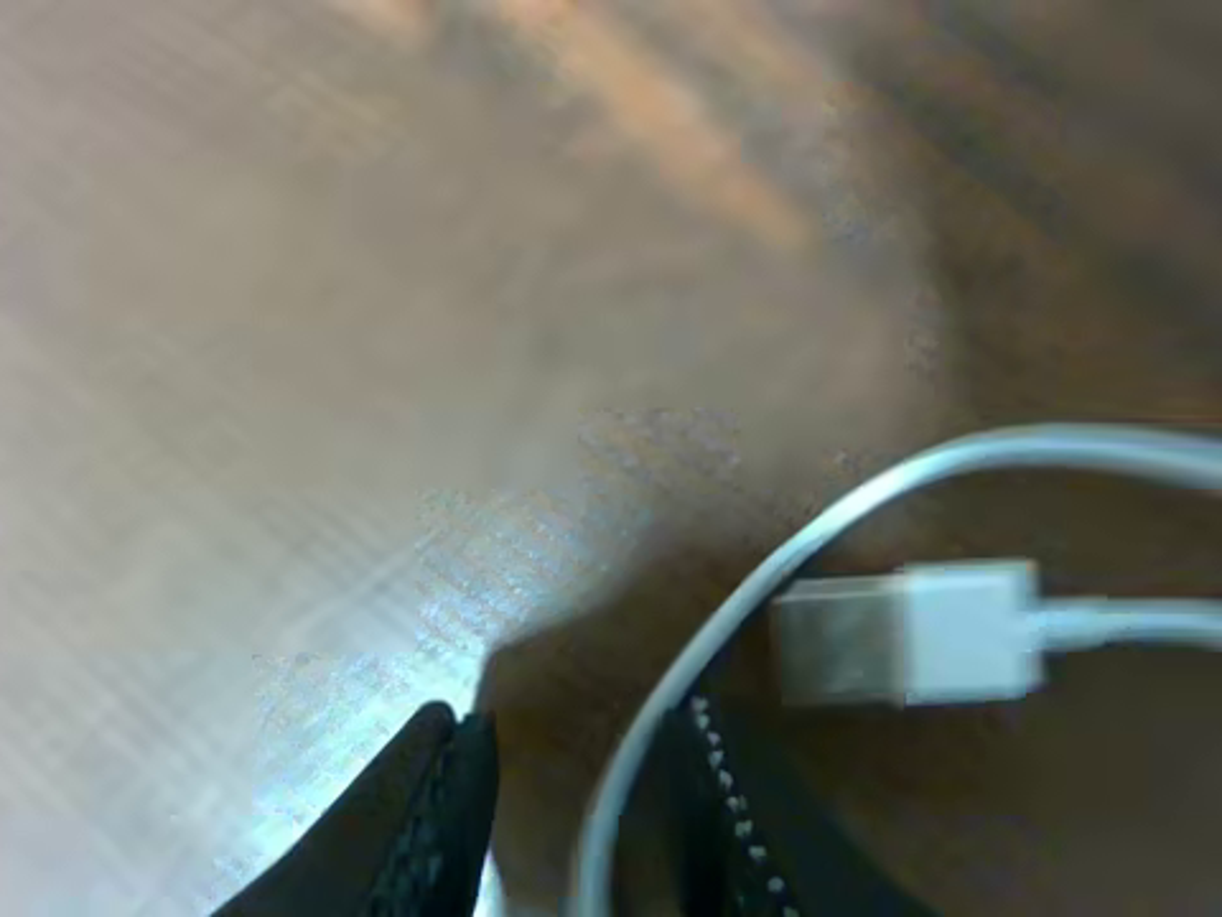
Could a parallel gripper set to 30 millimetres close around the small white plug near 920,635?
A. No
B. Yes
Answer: B
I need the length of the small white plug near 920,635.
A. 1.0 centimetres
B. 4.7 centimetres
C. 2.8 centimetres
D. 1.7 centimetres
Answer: C
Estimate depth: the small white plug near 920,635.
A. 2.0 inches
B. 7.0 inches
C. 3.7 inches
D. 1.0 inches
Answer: C
